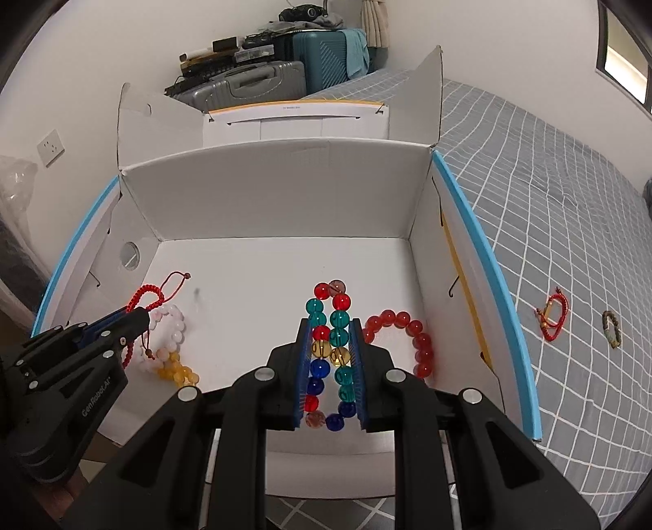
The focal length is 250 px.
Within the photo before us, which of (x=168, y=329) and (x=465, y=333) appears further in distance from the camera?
(x=168, y=329)

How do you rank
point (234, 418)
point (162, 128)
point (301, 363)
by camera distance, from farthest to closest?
point (162, 128) → point (301, 363) → point (234, 418)

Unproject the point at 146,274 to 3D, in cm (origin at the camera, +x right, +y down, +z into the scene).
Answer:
(-23.5, 1.1, 25.3)

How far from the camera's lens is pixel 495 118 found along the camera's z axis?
0.62m

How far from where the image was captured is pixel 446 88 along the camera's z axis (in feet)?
2.40

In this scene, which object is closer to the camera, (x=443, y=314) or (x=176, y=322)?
(x=443, y=314)

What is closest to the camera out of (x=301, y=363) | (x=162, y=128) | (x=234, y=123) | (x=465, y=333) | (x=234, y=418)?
(x=234, y=418)

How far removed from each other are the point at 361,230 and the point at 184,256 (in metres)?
0.21

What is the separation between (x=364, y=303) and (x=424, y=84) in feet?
0.80

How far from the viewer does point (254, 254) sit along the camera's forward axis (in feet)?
0.89

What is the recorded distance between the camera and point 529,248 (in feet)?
0.93

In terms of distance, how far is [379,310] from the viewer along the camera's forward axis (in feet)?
0.76

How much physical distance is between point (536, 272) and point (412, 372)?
23.0cm

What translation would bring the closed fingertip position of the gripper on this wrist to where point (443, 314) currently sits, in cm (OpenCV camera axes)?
(8.6, 0.2, 5.4)

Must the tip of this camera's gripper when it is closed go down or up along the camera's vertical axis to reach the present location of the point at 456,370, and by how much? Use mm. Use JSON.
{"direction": "down", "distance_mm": 38}

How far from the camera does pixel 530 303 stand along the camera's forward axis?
0.744 feet

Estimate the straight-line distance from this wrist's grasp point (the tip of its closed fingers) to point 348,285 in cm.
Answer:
12.1

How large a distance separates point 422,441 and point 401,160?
0.695ft

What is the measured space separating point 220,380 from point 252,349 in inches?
1.68

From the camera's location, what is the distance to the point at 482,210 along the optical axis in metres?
0.33

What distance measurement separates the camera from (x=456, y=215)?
157 millimetres

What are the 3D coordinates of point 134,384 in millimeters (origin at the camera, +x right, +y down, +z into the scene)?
(-204, 121, 175)

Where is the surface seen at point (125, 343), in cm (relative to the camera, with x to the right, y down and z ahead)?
(-13.0, 4.8, 11.1)

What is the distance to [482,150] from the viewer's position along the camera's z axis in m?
0.49

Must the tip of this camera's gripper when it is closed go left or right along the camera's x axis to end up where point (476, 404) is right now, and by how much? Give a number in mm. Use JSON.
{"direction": "right", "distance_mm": 41}

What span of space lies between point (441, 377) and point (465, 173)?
386 millimetres
